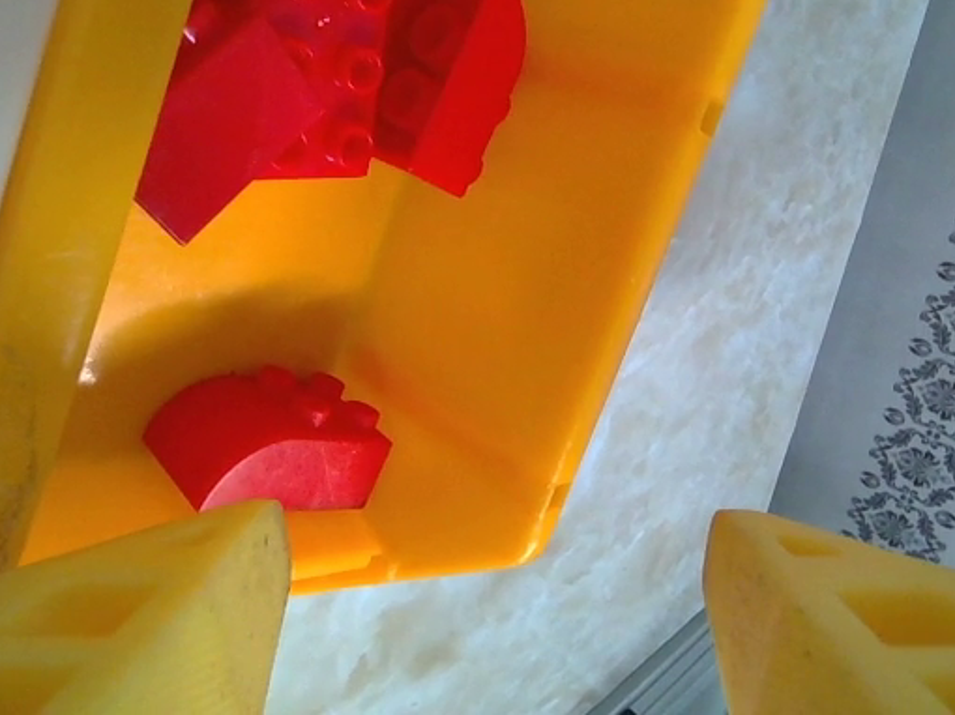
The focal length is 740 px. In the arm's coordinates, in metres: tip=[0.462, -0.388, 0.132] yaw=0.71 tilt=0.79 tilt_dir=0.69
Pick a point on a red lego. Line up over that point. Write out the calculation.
Red lego: at (266, 435)
Where the gripper would land: (153, 273)
Offset right in the picture ≈ 0.006 m
Offset up in the picture ≈ -0.033 m
Picture right, in the arm's axes = (cos(yaw), sin(yaw)) = (cos(0.71), sin(0.71)) = (0.758, 0.652)
Picture up, in the arm's axes = (-sin(yaw), cos(yaw)) = (-0.652, 0.758)
Move = offset right × picture right + offset up × picture up = 0.006 × (0.758, 0.652) + (-0.033) × (-0.652, 0.758) = (0.026, -0.021) m
Goal = tip + move = (0.462, -0.388) + (0.026, -0.021) = (0.488, -0.409) m
Distance to move = √(0.026² + (-0.021)²) = 0.033 m
Lined up already (within 0.02 m)? 0.033 ≥ 0.02, so no
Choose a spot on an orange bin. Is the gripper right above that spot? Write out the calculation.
Orange bin: at (478, 313)
Where the gripper would land: (153, 273)
Offset right in the picture ≈ 0.057 m
Offset up in the picture ≈ -0.016 m
Picture right, in the arm's axes = (cos(yaw), sin(yaw)) = (cos(0.71), sin(0.71)) = (0.758, 0.652)
Picture up, in the arm's axes = (-sin(yaw), cos(yaw)) = (-0.652, 0.758)
Move = offset right × picture right + offset up × picture up = 0.057 × (0.758, 0.652) + (-0.016) × (-0.652, 0.758) = (0.054, 0.025) m
Goal = tip + move = (0.462, -0.388) + (0.054, 0.025) = (0.516, -0.363) m
Distance to move = √(0.054² + 0.025²) = 0.060 m
Lined up (within 0.02 m)? 0.060 ≥ 0.02, so no
